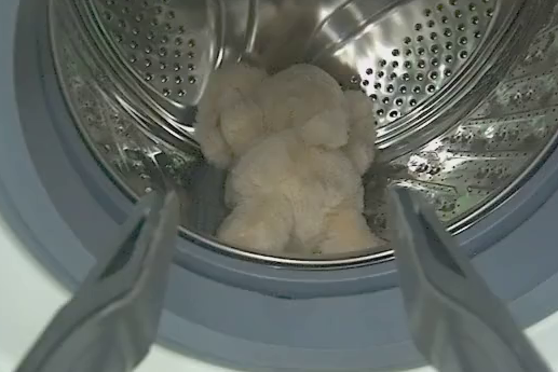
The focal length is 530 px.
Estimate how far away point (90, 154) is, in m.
0.31
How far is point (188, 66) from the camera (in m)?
0.61
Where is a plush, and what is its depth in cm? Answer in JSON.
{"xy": [283, 128], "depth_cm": 52.1}
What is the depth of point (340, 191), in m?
0.51
